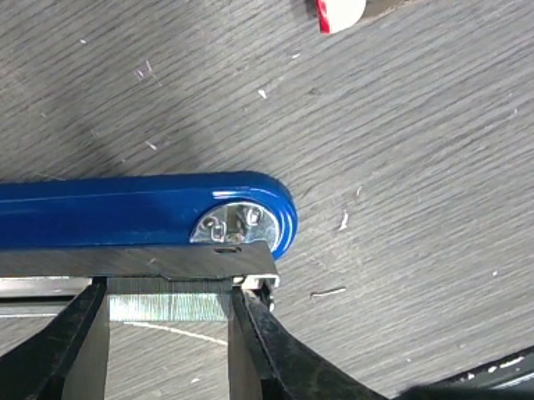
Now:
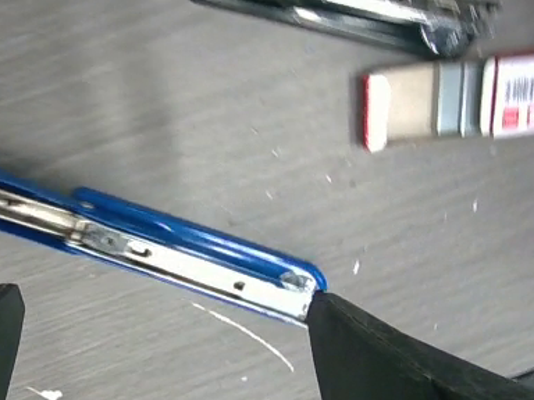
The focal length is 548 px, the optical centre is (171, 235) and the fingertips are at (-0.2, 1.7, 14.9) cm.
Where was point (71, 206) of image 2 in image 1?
out of view
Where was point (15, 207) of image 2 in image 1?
out of view
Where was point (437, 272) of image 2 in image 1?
[496, 203]
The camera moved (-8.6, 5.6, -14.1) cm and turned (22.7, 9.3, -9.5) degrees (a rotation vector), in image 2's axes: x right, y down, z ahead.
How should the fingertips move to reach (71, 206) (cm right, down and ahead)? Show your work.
In image 1: out of view, so can't triangulate
Depth by eye ≈ 25.5 cm
Right of the camera = (x - centre x) · depth / focal length = (71 - 171) · 25.5 / 548 = -4.7 cm
Down from the camera = (y - centre y) · depth / focal length = (206 - 235) · 25.5 / 548 = -1.3 cm
Offset = (right, down, depth) - fingertips = (-4.7, -1.3, 25.5) - (-0.2, 1.7, 14.9) = (-4.5, -3.0, 10.6) cm
Between the fingers? no
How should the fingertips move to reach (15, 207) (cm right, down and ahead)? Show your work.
In image 1: out of view, so can't triangulate
Depth by eye ≈ 25.1 cm
Right of the camera = (x - centre x) · depth / focal length = (15 - 171) · 25.1 / 548 = -7.1 cm
Down from the camera = (y - centre y) · depth / focal length = (207 - 235) · 25.1 / 548 = -1.3 cm
Offset = (right, down, depth) - fingertips = (-7.1, -1.3, 25.1) - (-0.2, 1.7, 14.9) = (-6.9, -3.0, 10.2) cm
Between the fingers? no
